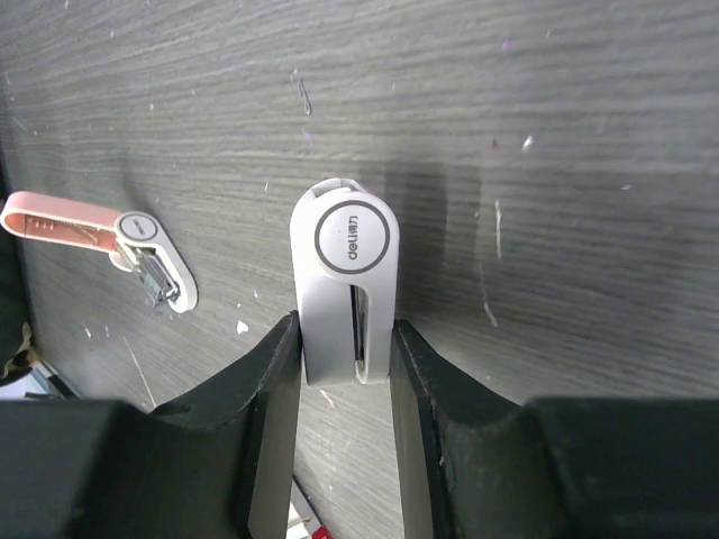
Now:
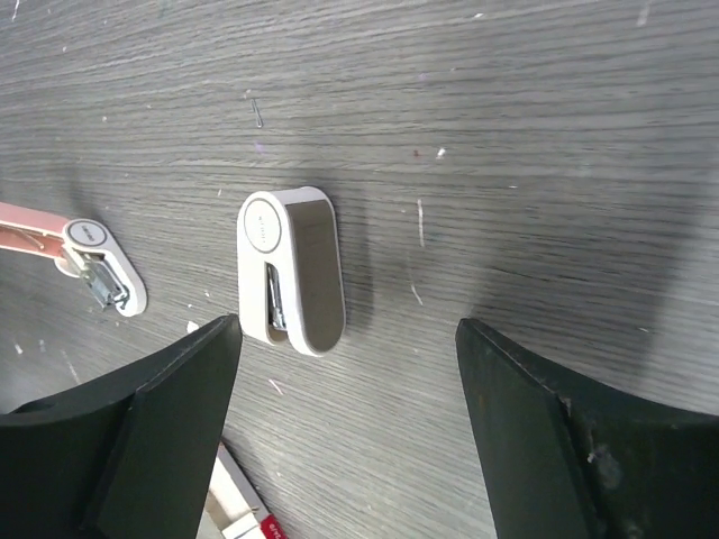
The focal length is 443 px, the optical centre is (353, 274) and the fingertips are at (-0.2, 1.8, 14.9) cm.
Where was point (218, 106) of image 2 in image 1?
[263, 90]
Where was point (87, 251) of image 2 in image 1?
[138, 245]
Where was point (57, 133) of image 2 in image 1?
[110, 122]
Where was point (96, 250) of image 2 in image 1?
[147, 245]
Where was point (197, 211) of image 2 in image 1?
[243, 206]
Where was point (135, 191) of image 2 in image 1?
[183, 183]
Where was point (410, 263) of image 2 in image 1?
[483, 276]
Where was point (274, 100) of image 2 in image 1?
[324, 81]
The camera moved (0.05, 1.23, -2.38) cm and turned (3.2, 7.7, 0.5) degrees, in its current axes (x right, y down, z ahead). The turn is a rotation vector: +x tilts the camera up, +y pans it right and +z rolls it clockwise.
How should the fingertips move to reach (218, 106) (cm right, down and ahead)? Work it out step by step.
Same point in image 1: (263, 90)
Lens distortion: small
Corrected for the turn = (263, 90) rotated by (-3.2, -7.7, -0.5) degrees = (200, 113)
Disparity in x = 200 − 218 = -18 px
Pixels from centre = 200 − 353 = -153 px
Depth = (focal length × move right − pixels from centre × move ahead) / disparity = (443 × 0.05 − (-153) × (-2.38)) / (-18) = (22.15 − 364.14) / (-18) = -341.99 / (-18) = 19.0 cm
Right of the camera = (x − centre x) × depth / focal length = (218 − 353) × 19.0 / 443 = -5.8 cm
Down from the camera = (y − centre y) × depth / focal length = (106 − 274) × 19.0 / 443 = -7.2 cm
From the fingertips = (right, down, depth) − fingertips = (-5.8, -7.2, 19.0) − (-0.2, 1.8, 14.9) = (-5.6, -9.0, 4.1) cm
Between the fingers? no
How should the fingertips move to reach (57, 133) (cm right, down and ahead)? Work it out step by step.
Same point in image 1: (110, 122)
Lens distortion: small
Corrected for the turn = (110, 122) rotated by (-3.2, -7.7, -0.5) degrees = (30, 140)
Disparity in x = 30 − 57 = -27 px
Pixels from centre = 30 − 353 = -323 px
Depth = (focal length × move right − pixels from centre × move ahead) / disparity = (443 × 0.05 − (-323) × (-2.38)) / (-27) = (22.15 − 768.74) / (-27) = -746.59 / (-27) = 27.7 cm
Right of the camera ≈ -18.8 cm
Down from the camera ≈ -9.0 cm
From the fingertips = (right, down, depth) − fingertips = (-18.8, -9.0, 27.7) − (-0.2, 1.8, 14.9) = (-18.6, -10.8, 12.8) cm
Between the fingers? no
